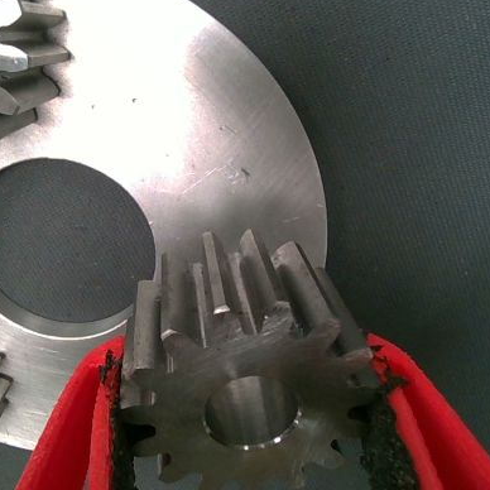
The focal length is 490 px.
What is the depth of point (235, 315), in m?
0.07
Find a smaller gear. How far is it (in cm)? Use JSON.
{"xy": [245, 385], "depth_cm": 8.3}
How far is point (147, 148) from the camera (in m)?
0.12
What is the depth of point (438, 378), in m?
0.15
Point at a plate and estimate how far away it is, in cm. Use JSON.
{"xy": [207, 114], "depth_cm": 11.7}
